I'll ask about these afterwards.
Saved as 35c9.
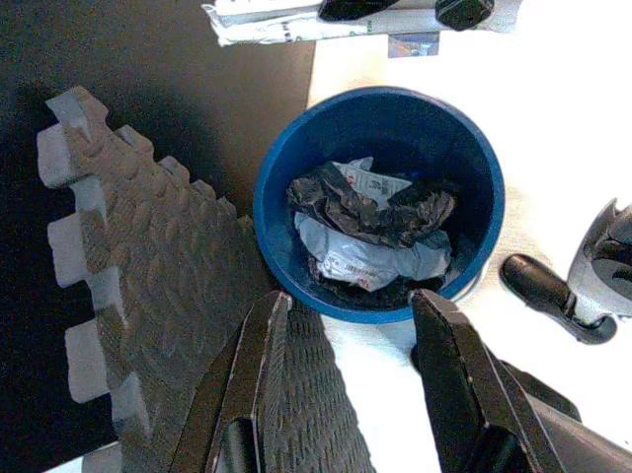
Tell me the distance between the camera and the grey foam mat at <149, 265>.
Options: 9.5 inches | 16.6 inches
9.5 inches
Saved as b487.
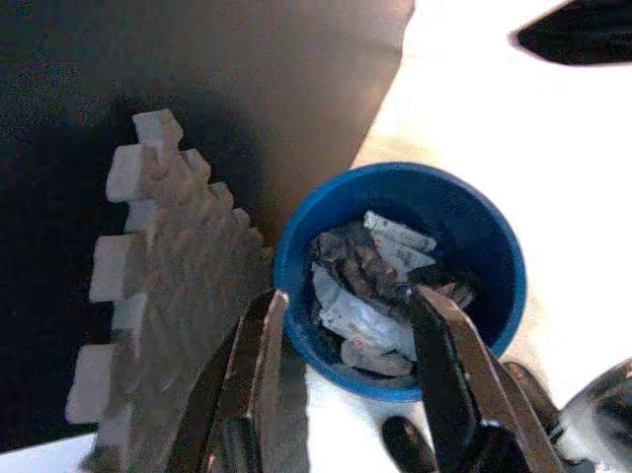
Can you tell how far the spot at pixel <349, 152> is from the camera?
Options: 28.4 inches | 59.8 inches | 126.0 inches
28.4 inches
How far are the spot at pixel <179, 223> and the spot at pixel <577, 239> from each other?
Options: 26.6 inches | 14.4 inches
26.6 inches
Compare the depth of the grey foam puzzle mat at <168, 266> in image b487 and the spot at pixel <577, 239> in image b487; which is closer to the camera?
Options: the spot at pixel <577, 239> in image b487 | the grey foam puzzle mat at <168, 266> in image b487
the grey foam puzzle mat at <168, 266> in image b487
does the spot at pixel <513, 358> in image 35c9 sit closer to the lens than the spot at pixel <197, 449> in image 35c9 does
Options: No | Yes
No
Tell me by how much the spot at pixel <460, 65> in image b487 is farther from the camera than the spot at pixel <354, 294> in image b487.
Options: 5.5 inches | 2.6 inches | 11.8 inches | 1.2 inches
11.8 inches
